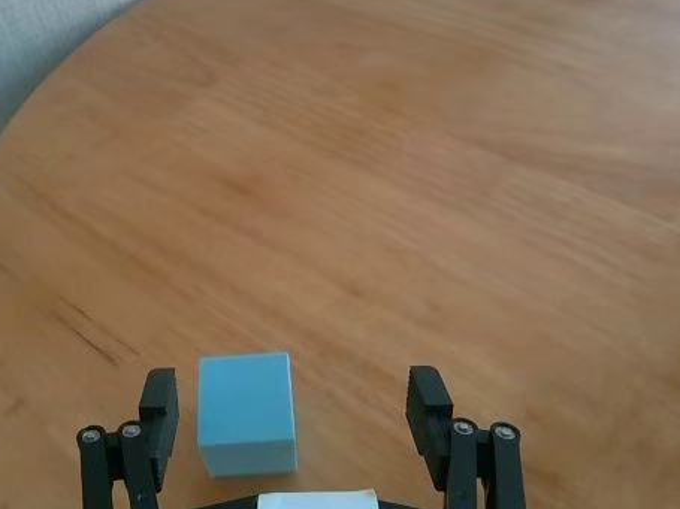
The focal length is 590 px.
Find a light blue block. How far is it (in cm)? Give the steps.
Position in the image: (244, 405)
Opposite edges: (241, 356), (249, 474)
Size in pixels = √((249 - 241)² + (474 - 356)²) = 118 px
Physical size ≈ 3.9 cm
Distance = focal length · physical size / size in pixels = 590 · 3.9 / 118 = 19.5 cm
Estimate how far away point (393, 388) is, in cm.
21.4
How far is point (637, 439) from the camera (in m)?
0.194
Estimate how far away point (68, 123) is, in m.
0.338
